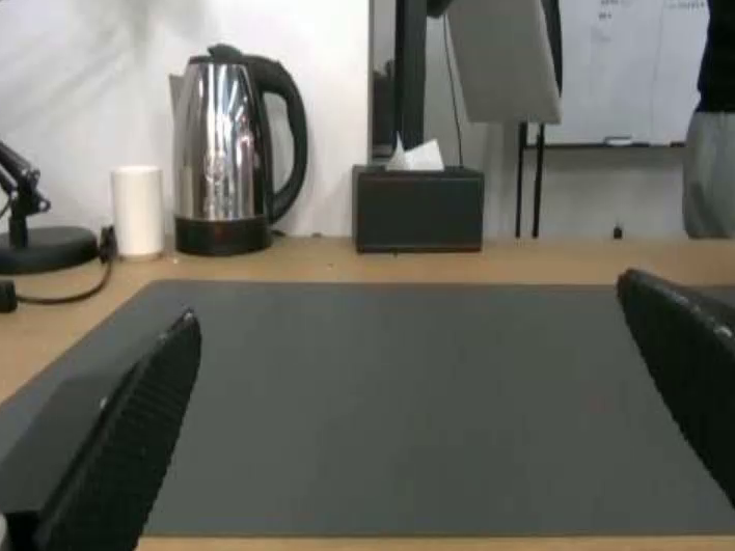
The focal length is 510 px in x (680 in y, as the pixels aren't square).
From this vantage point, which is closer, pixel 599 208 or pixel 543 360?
pixel 543 360

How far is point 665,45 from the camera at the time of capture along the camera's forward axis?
8.145 ft

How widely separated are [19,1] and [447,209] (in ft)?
2.40

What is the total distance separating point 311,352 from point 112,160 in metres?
0.60

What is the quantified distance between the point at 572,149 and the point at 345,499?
2.83 meters

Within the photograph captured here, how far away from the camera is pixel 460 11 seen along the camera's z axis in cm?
187.9

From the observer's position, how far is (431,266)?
704mm

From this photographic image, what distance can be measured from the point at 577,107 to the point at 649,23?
43.7 centimetres

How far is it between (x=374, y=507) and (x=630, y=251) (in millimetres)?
680

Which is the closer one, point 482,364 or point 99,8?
point 482,364

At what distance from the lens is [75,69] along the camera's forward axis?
0.82 metres

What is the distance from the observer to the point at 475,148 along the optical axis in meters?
2.87

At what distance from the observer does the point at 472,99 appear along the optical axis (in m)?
2.08

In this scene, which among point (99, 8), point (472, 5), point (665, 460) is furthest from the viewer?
point (472, 5)

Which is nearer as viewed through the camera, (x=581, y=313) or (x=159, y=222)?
(x=581, y=313)

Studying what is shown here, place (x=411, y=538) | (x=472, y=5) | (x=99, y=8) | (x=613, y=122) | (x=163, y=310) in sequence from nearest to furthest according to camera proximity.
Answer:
(x=411, y=538), (x=163, y=310), (x=99, y=8), (x=472, y=5), (x=613, y=122)

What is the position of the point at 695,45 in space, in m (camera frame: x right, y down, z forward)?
(1.620, -0.855, 2.474)

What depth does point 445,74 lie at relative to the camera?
2827 millimetres

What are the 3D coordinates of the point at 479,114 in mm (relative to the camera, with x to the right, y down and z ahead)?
(467, -506, 2113)

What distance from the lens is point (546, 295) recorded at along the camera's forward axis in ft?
1.94

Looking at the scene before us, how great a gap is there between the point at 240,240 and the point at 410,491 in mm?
533

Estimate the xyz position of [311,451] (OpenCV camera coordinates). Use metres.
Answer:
(-0.033, 0.078, 0.299)

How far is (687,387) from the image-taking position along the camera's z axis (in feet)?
0.32
